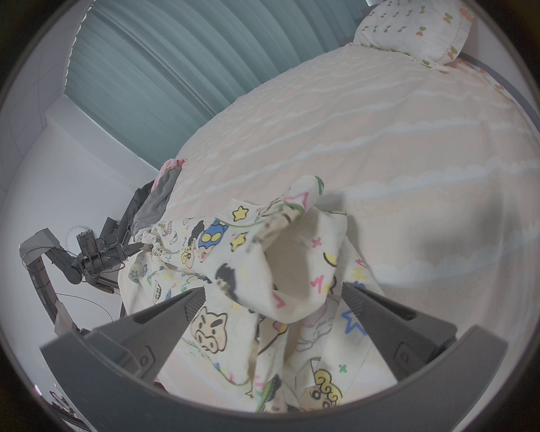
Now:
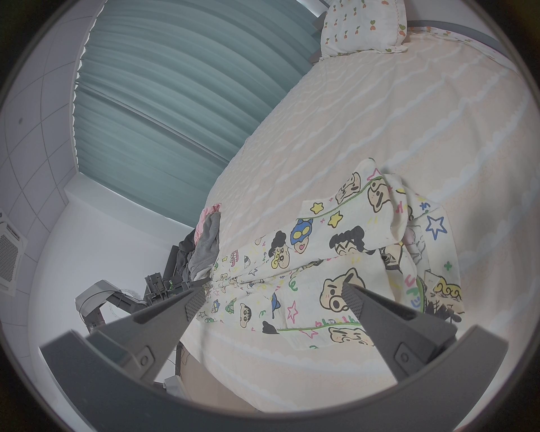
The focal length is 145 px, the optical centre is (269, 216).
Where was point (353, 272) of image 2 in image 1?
[223, 320]
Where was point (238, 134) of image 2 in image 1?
[235, 89]
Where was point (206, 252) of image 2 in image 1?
[152, 210]
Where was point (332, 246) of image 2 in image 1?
[216, 277]
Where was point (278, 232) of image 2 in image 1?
[201, 222]
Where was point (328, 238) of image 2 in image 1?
[220, 263]
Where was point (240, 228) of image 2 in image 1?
[185, 196]
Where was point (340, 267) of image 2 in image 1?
[219, 303]
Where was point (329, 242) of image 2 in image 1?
[218, 269]
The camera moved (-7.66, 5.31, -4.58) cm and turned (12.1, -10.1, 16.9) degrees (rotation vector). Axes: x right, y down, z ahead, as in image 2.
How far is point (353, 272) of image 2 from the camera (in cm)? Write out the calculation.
Match in image 1: (223, 320)
Lens distortion: too large to triangulate
Estimated depth: about 13.0 cm
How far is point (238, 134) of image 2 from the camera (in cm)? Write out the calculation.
Match in image 1: (235, 89)
Lens distortion: too large to triangulate
Estimated depth: about 138.1 cm
